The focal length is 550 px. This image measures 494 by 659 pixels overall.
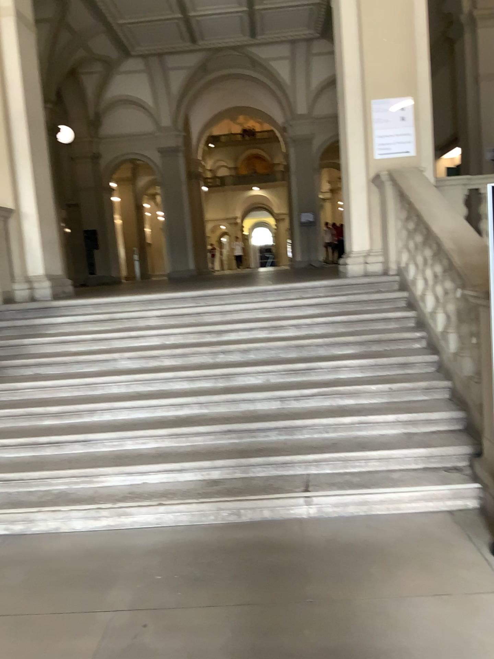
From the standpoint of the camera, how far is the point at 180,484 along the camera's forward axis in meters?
3.56

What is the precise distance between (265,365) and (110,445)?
139cm

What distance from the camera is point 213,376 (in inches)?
179

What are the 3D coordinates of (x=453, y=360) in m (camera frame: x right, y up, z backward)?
(1.54, -0.28, -4.09)

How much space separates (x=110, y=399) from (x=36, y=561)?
1512 millimetres

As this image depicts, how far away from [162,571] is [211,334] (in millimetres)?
2463

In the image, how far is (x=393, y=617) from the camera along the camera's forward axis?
2322 millimetres

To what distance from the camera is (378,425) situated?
12.5 feet

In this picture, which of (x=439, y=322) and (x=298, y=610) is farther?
(x=439, y=322)

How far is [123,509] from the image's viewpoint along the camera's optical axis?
3438mm

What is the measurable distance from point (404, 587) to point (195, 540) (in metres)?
1.17

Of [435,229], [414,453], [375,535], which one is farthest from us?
[435,229]

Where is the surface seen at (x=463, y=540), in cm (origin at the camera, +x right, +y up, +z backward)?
(116, -116, -293)

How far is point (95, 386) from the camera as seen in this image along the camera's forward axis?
452 cm

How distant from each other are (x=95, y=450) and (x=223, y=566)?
140 centimetres

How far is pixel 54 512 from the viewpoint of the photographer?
348 centimetres

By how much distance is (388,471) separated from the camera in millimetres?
3471

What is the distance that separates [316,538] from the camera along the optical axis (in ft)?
10.0

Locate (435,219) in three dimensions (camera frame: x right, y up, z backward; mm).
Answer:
(1469, 804, -4277)

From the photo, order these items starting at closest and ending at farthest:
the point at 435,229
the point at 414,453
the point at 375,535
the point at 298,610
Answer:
the point at 298,610, the point at 375,535, the point at 414,453, the point at 435,229

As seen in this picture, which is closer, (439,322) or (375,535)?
(375,535)

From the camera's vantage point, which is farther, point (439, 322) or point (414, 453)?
point (439, 322)

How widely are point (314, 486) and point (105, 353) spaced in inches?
93.7
